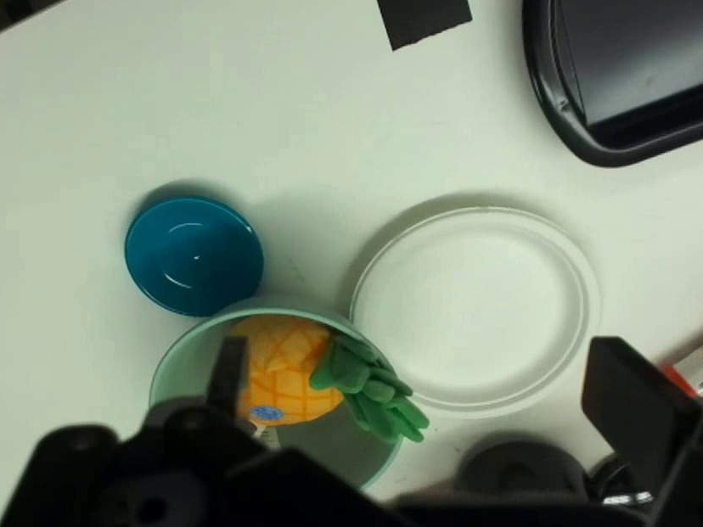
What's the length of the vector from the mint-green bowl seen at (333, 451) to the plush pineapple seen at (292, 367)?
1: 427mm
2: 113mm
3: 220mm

2

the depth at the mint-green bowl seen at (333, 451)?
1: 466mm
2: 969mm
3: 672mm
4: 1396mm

1

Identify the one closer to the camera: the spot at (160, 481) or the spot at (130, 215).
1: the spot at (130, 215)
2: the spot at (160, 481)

2

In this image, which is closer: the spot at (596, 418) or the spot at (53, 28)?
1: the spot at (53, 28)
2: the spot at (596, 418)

2

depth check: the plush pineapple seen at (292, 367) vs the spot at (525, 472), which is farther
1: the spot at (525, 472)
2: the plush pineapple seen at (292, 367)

1

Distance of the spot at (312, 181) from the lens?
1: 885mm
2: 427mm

2

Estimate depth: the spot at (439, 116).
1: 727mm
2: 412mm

2

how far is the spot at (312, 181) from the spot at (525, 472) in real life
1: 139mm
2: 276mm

2

